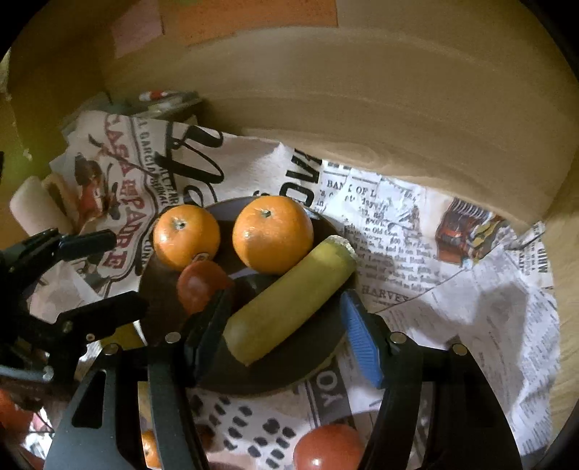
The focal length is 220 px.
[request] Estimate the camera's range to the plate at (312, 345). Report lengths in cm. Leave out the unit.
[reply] 14.5
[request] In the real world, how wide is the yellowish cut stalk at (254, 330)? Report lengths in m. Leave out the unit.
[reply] 0.034
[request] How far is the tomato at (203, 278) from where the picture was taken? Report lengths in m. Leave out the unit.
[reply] 0.146
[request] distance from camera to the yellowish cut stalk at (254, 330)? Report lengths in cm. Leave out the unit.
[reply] 13.5
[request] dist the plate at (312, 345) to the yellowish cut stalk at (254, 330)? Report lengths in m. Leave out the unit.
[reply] 0.044
